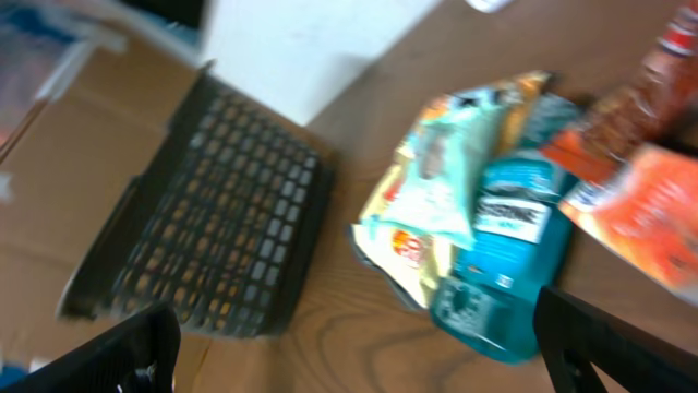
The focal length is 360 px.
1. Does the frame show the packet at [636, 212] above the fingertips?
yes
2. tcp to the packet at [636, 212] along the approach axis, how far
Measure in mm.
79 millimeters
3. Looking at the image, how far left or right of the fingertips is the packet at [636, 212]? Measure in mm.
right 139 millimeters
